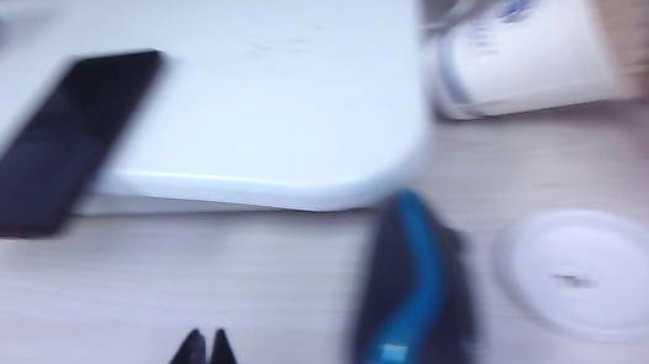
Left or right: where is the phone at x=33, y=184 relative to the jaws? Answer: Left.
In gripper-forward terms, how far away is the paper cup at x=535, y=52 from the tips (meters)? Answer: 0.199 m along the approach axis.
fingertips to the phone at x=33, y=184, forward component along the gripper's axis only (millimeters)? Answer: 160 mm forward.
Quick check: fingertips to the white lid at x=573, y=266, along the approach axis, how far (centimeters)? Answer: About 12.0 cm, forward only.
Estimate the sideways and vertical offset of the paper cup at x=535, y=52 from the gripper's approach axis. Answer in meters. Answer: The alignment correction needed for the paper cup at x=535, y=52 in the gripper frame is 0.141 m to the right and 0.036 m down.
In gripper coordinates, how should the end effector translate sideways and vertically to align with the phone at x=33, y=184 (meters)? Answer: In the end effector's frame, pointing the fingers straight at the phone at x=33, y=184 calls for a shift of 0.110 m to the left and 0.093 m down.
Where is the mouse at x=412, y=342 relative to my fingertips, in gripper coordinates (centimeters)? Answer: The fingertips will meet the mouse at x=412, y=342 after a gripper-frame move of 5.8 cm to the right, 8.0 cm down and 6.1 cm forward.
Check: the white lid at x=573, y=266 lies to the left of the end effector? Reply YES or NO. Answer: NO
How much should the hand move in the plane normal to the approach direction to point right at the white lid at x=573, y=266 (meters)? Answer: It's 0.144 m to the right and 0.104 m down.
